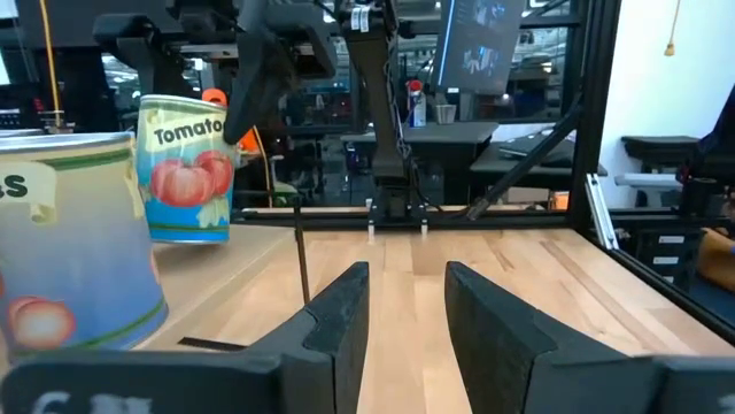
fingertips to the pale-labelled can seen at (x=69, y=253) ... 5.6 in
